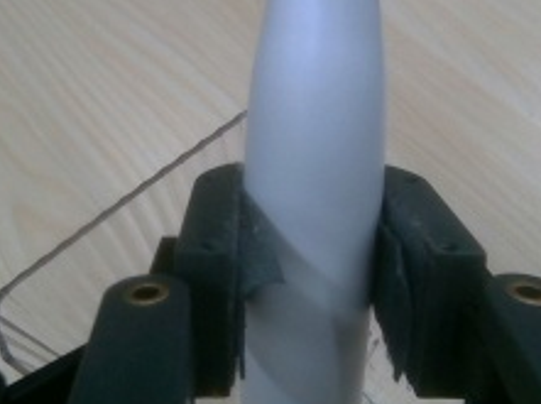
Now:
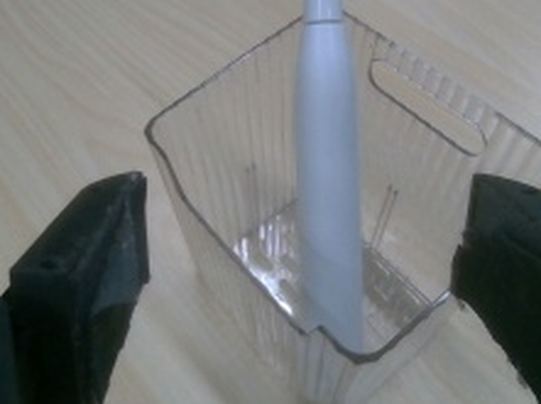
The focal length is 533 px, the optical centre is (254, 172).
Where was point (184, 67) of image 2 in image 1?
[143, 108]
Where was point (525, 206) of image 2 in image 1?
on the gripper
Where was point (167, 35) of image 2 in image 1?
[128, 64]
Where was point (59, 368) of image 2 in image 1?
on the gripper
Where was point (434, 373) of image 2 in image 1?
out of view
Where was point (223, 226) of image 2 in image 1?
hidden
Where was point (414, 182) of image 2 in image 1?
hidden
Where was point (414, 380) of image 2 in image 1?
out of view
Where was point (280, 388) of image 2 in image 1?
out of view
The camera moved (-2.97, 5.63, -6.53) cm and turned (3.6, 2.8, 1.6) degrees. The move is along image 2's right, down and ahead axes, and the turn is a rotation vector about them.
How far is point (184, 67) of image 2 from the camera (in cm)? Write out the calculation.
Same point in image 1: (143, 108)
Lens distortion: small
Without the rotation = (143, 108) rotated by (-3.6, -2.8, -1.6) degrees = (115, 145)
Shift in y = 145 − 67 = 78 px
Pixels from centre = 145 − 172 = -27 px
Depth = (focal length × move down − pixels from centre × move ahead) ÷ shift = (533 × 5.63 − (-27) × (-6.53)) ÷ 78 = (3000.79 − 176.31) ÷ 78 = 2824.48 ÷ 78 = 36.2 cm
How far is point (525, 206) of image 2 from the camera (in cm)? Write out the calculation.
Same point in image 1: it moves with the camera, so can't triangulate
Estimated depth ≈ 8.3 cm
